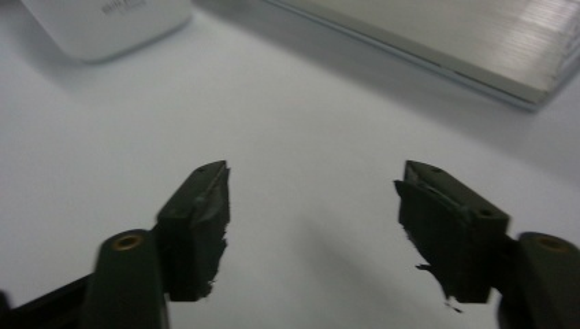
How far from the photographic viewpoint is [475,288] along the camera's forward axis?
71mm

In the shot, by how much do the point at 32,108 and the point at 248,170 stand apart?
158 millimetres

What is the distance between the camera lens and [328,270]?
0.452 ft

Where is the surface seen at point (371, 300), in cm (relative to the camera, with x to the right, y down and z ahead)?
(3.6, 6.0, 13.0)

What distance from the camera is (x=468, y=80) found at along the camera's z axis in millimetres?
197

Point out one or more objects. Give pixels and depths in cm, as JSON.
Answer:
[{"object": "bowl", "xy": [103, 21], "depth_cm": 20.7}]

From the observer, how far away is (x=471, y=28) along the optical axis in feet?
0.70

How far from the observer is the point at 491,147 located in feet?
0.57

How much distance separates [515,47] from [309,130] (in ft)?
0.50

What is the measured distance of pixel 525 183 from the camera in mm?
159

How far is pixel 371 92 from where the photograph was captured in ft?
0.66

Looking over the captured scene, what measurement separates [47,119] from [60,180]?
0.05m

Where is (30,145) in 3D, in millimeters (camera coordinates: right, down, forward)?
(-159, -11, 181)

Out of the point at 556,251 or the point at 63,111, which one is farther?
the point at 63,111

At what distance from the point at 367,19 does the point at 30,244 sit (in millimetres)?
250

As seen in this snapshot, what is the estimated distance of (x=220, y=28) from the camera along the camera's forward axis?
0.25 meters

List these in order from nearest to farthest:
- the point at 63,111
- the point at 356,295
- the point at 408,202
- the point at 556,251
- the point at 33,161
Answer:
1. the point at 556,251
2. the point at 408,202
3. the point at 356,295
4. the point at 33,161
5. the point at 63,111

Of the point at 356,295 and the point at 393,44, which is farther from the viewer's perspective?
the point at 393,44
